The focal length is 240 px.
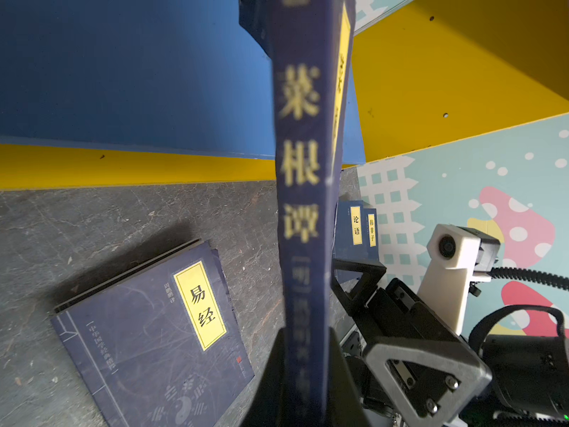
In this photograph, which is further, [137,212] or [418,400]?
[137,212]

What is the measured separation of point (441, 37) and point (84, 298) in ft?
1.647

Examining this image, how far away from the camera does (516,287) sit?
1.717ft

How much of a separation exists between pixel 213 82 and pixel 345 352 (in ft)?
1.833

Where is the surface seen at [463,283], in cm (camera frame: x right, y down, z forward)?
(15.9, 5.8, 20.0)

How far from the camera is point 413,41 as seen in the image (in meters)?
0.330

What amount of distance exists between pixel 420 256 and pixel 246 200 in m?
0.545

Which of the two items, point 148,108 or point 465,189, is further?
point 465,189

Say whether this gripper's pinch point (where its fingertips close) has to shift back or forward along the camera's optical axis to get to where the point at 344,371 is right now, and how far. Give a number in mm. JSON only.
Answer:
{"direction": "back", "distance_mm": 26}

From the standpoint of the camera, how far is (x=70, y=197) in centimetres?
23.6

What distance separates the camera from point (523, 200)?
1.623 ft

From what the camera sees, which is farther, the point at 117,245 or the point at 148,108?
the point at 117,245

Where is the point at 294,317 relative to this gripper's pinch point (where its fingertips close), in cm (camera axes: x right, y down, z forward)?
(-0.6, -2.7, -4.4)

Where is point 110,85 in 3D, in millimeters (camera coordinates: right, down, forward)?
(-96, -67, 140)

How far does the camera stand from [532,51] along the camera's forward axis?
0.249m

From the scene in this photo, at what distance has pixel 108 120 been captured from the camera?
0.138m

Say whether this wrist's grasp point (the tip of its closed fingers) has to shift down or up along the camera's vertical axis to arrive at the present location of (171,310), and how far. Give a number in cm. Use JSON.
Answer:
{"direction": "down", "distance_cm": 4.5}

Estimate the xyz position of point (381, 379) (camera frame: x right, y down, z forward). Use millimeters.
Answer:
(66, 106, 159)

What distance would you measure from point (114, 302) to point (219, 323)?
11.0cm

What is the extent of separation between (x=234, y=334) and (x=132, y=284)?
0.131 meters

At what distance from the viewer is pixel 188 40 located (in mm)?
176

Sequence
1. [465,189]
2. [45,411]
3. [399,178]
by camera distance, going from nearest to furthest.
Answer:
[45,411]
[465,189]
[399,178]

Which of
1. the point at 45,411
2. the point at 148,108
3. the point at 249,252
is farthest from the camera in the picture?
the point at 249,252

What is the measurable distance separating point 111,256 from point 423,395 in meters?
0.295

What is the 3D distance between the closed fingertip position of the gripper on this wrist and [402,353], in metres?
0.102

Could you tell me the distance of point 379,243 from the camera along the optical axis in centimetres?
73.4

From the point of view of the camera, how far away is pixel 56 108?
0.405 ft
